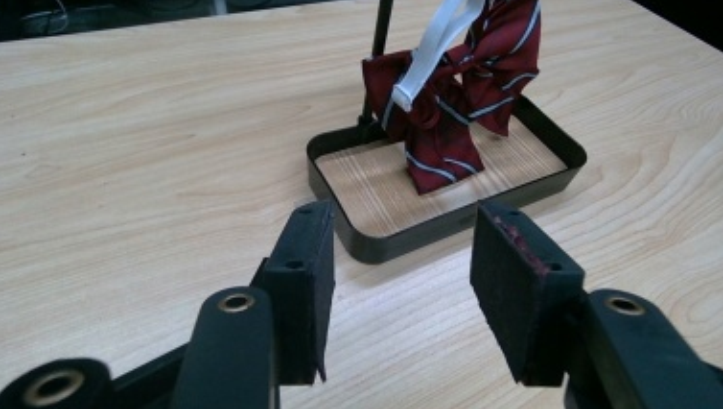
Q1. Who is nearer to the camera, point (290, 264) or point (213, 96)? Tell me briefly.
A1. Of the two, point (290, 264) and point (213, 96), the one nearest the camera is point (290, 264).

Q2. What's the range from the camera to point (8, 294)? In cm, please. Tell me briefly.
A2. The distance from the camera to point (8, 294) is 23.0 cm.

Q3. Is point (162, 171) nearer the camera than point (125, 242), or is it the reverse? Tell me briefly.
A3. Looking at point (162, 171) and point (125, 242), what sits nearer the lens is point (125, 242).

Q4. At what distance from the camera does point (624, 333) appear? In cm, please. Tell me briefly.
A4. The camera is separated from point (624, 333) by 6.0 cm.

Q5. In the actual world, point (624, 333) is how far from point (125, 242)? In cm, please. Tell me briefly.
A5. The 3D distance between point (624, 333) and point (125, 242) comes to 27.2 cm.

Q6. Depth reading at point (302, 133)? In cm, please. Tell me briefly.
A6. The distance from the camera to point (302, 133) is 34.0 cm.

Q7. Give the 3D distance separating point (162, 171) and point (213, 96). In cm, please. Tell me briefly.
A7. The segment joining point (162, 171) and point (213, 96) has a length of 9.1 cm.

